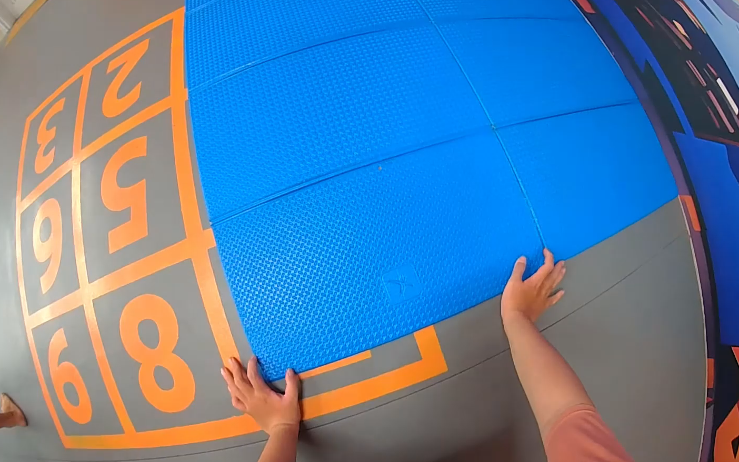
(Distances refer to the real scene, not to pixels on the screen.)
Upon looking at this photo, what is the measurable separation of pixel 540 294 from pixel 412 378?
0.983 feet

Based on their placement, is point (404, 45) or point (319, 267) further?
point (404, 45)

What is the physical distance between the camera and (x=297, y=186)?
1.987 feet

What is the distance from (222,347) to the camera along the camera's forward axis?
550 mm

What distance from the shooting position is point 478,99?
0.660 m

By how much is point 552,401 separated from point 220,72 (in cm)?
90.6

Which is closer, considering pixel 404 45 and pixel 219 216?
pixel 219 216

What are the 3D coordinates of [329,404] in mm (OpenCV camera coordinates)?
(-80, 327, 550)

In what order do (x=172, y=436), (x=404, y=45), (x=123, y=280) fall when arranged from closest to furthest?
(x=172, y=436) < (x=123, y=280) < (x=404, y=45)

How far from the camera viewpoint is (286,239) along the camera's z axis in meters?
0.590

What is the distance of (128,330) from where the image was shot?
54.7 centimetres

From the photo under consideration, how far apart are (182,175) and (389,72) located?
1.663ft

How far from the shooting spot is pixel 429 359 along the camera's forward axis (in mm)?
567

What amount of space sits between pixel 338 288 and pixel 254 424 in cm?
32.5

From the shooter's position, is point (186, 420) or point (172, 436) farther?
point (186, 420)

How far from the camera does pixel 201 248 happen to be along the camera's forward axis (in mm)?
586

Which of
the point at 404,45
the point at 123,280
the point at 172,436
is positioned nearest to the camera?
the point at 172,436

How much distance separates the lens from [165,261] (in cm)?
58.3

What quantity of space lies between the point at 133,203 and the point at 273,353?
1.561 ft

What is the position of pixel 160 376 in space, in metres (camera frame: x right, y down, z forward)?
(-0.453, 0.302, 0.533)

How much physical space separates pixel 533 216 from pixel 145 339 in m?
0.871

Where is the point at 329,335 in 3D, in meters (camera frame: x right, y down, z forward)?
(-0.074, 0.188, 0.564)

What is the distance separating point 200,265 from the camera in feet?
1.906
